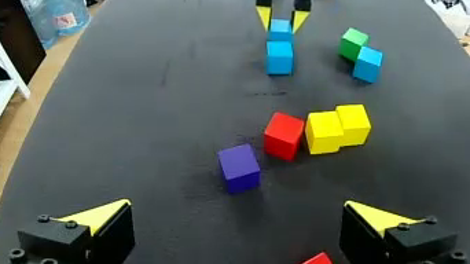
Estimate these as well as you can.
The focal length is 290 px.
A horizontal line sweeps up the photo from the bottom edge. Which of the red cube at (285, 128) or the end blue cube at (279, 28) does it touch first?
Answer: the red cube
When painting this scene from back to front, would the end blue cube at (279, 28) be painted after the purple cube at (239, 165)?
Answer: no
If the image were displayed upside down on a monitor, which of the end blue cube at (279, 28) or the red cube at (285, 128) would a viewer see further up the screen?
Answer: the red cube
